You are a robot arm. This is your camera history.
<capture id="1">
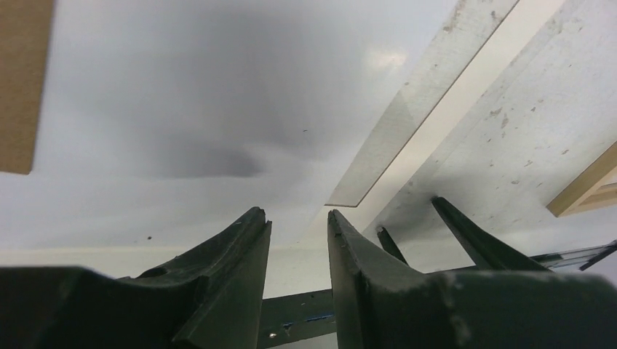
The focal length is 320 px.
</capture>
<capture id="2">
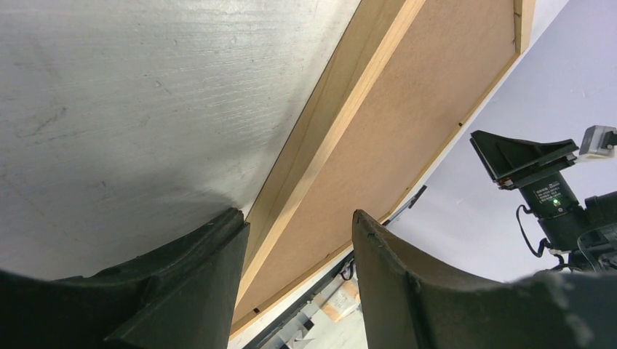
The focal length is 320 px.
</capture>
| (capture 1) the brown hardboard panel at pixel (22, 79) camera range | 0.10 meters |
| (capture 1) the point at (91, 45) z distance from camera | 0.10 meters |
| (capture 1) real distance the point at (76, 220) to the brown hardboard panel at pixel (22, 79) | 0.08 meters |
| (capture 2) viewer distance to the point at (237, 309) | 0.24 meters |
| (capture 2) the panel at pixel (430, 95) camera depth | 0.25 meters |
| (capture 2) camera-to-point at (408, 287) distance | 0.06 meters |
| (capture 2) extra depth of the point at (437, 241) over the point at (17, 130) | 0.87 meters |
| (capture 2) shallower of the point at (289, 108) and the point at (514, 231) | the point at (289, 108) |
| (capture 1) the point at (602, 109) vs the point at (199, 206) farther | the point at (602, 109) |
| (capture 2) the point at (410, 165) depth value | 0.39 meters |
